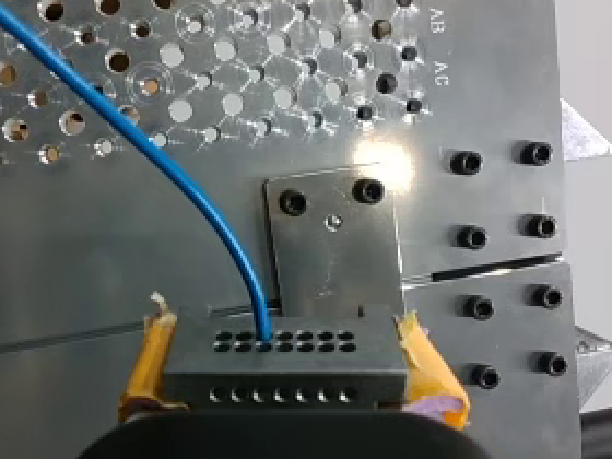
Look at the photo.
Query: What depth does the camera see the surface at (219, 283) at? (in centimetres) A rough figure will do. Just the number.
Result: 26
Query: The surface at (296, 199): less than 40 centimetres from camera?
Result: Yes.
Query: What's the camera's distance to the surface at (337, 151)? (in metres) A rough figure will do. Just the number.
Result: 0.26
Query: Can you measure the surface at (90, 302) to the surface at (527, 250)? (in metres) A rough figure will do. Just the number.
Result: 0.18
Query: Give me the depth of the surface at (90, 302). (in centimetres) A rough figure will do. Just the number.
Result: 25
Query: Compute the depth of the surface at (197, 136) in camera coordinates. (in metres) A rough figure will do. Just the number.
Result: 0.25
